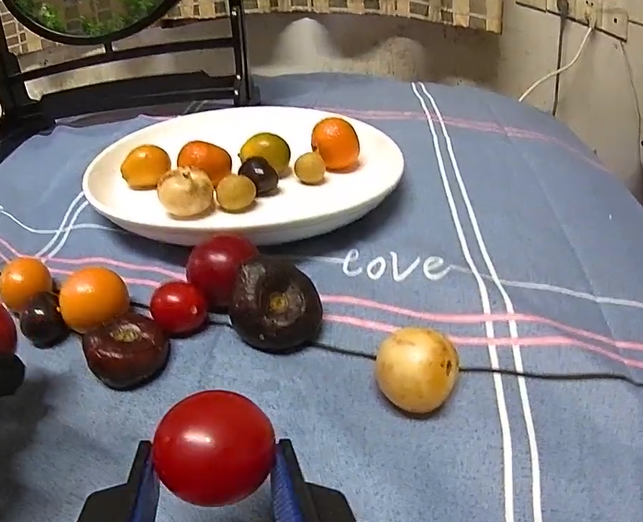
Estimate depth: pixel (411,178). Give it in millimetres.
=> Depth: 376 mm.
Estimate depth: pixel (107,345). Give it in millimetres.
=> Depth: 190 mm.
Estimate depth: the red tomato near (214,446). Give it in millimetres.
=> Depth: 100 mm.
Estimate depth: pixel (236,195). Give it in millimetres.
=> Depth: 308 mm.
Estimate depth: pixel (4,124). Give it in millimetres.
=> Depth: 491 mm.
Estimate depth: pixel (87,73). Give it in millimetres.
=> Depth: 1143 mm.
